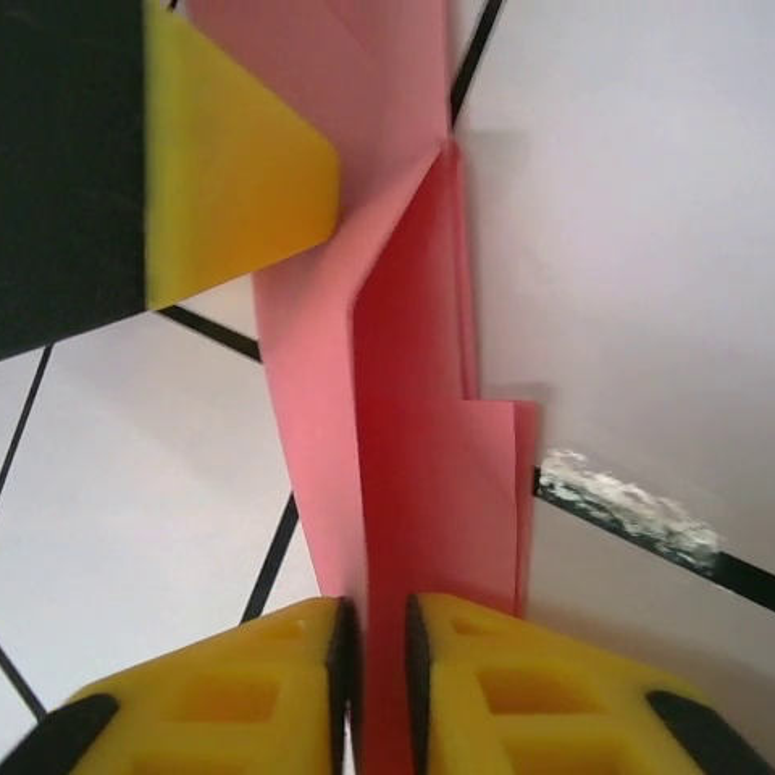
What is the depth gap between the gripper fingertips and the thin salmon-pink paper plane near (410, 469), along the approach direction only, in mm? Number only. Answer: 16
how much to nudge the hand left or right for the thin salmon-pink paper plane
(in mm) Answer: right: 5
